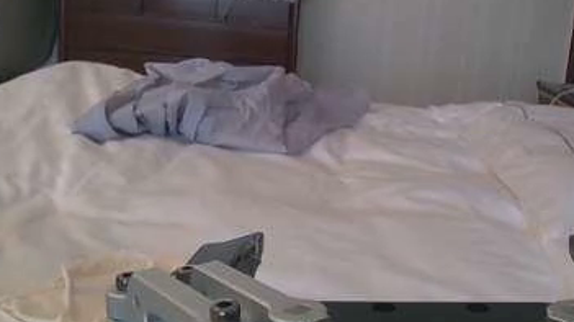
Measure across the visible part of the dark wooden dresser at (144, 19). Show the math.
Physical size ≈ 113.1 cm
Edges: (60, 13), (297, 32)
Size in the image = √((297 − 60)² + (32 − 13)²) = 238 px
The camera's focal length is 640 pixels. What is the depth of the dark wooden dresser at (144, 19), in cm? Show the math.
Distance = focal length × physical size / size in the image = 640 × 113.1 / 238 = 304.1 cm
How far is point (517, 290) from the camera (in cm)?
70.2
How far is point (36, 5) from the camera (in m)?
3.150
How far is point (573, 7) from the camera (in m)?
3.726
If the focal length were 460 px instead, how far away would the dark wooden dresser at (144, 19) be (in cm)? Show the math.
Distance = focal length × physical size / size in the image = 460 × 113.1 / 238 = 218.6 cm
